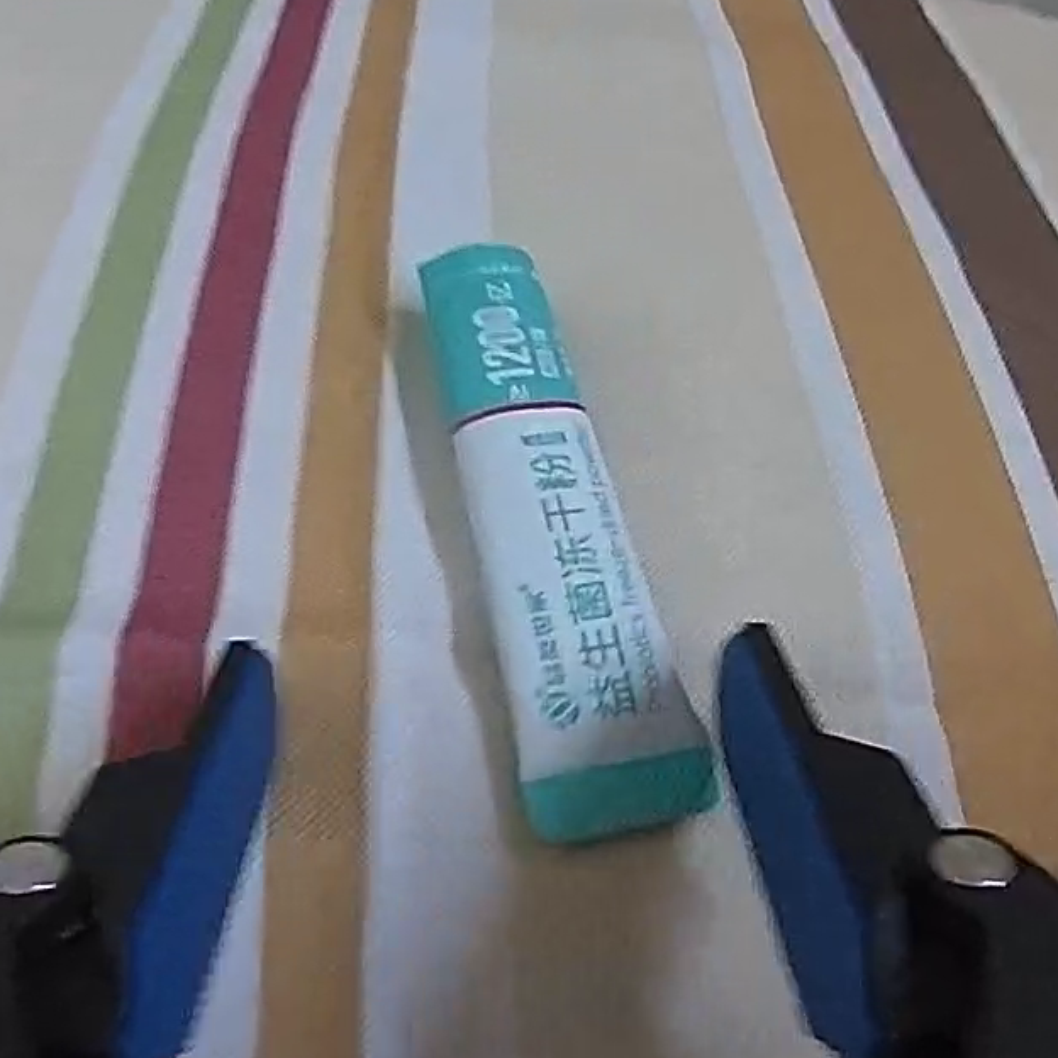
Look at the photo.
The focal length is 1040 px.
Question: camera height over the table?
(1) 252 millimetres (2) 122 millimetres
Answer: (2)

